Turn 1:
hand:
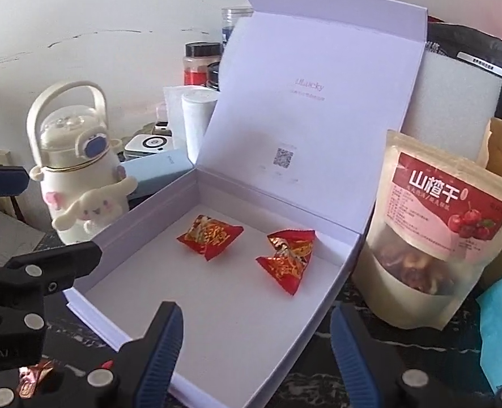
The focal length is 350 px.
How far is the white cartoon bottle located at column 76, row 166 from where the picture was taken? 0.312 m
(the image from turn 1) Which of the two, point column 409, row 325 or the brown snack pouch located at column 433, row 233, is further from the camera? point column 409, row 325
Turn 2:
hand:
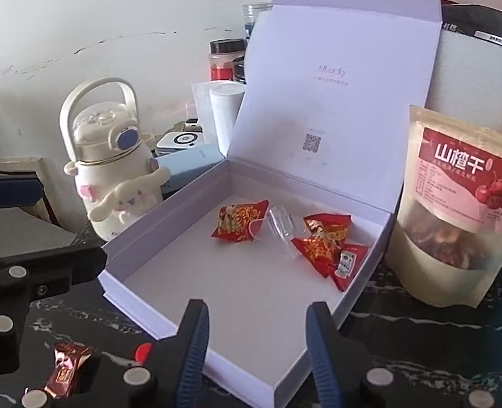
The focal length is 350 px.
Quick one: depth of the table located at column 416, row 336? 0.280 m
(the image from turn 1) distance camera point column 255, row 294 0.343 m
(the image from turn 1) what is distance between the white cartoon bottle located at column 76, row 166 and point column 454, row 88 0.390 m
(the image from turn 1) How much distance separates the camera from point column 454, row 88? 0.304 m
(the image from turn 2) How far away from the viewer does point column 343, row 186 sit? 0.362 m
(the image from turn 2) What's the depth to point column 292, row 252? 0.373 m
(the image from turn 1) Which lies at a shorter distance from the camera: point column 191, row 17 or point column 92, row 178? point column 92, row 178
